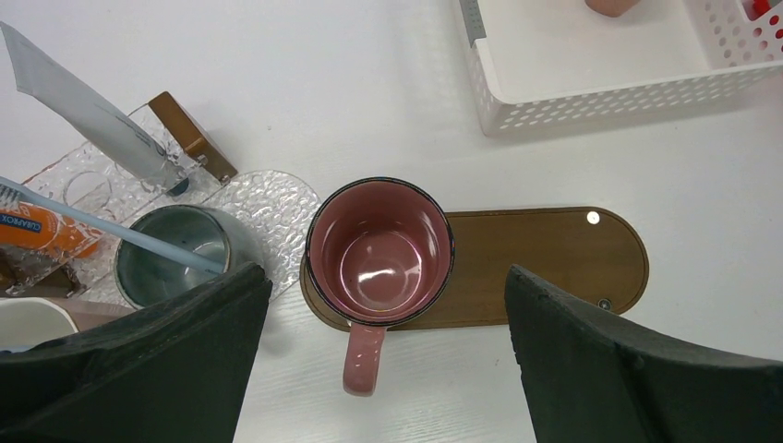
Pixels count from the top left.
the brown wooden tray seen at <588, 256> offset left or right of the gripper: 17.4 cm right
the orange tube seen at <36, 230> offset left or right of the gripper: 26.1 cm left
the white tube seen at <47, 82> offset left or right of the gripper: 19.0 cm left
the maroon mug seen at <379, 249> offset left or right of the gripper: 1.2 cm left
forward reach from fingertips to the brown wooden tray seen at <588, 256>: 12.4 cm
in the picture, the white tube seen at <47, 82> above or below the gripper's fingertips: above
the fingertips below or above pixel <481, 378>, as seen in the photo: above
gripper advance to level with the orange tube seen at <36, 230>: 9.6 cm
